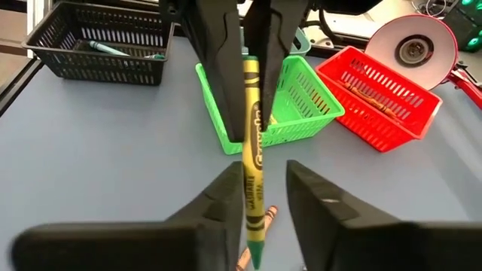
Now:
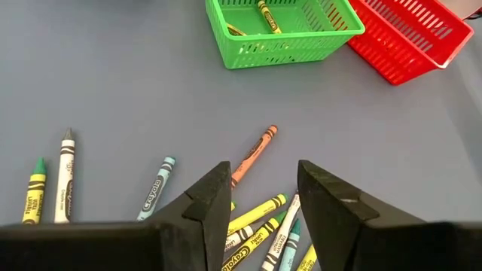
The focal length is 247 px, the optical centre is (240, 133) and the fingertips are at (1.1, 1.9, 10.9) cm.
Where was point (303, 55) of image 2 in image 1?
[294, 135]
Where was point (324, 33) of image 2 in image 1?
[308, 119]
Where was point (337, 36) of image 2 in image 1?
[320, 120]
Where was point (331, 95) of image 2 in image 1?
[325, 168]
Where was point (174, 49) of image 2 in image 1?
[178, 142]
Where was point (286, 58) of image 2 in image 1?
[279, 139]
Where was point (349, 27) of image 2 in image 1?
[331, 109]
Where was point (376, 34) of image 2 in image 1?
[357, 110]
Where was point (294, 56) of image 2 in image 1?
[286, 137]
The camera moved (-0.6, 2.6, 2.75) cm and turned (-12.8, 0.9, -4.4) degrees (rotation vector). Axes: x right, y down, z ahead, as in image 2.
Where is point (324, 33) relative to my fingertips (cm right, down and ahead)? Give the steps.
In image 1: (308, 119)
Lens distortion: small
Without the rotation = (308, 119) rotated by (12.8, -0.9, 4.4) degrees = (309, 68)
Disparity in y = 68 - 33 = 35 px
Pixels from centre = 68 - 133 = -65 px
Depth = (focal length · move down - pixels from centre · move ahead) / disparity = (247 · 2.6 - (-65) · 2.75) / 35 = (642.2 - (-178.75)) / 35 = 820.95 / 35 = 23.5 cm
Right of the camera ≈ 8.0 cm
Down from the camera ≈ -9.7 cm
From the fingertips = (right, down, depth) - fingertips = (8.0, -9.7, 23.5) - (1.1, 1.9, 10.9) = (6.9, -11.6, 12.6) cm
Is that point where the fingertips would close? no
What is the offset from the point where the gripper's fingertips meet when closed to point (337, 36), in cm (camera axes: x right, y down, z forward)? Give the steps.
In image 1: (320, 120)
Lens distortion: small
Without the rotation = (320, 120) rotated by (12.8, -0.9, 4.4) degrees = (321, 70)
Disparity in y = 70 - 36 = 34 px
Pixels from centre = 70 - 133 = -63 px
Depth = (focal length · move down - pixels from centre · move ahead) / disparity = (247 · 2.6 - (-63) · 2.75) / 34 = (642.2 - (-173.25)) / 34 = 815.45 / 34 = 24.0 cm
Right of the camera ≈ 9.4 cm
Down from the camera ≈ -9.6 cm
From the fingertips = (right, down, depth) - fingertips = (9.4, -9.6, 24.0) - (1.1, 1.9, 10.9) = (8.3, -11.5, 13.1) cm
Is that point where the fingertips would close? no
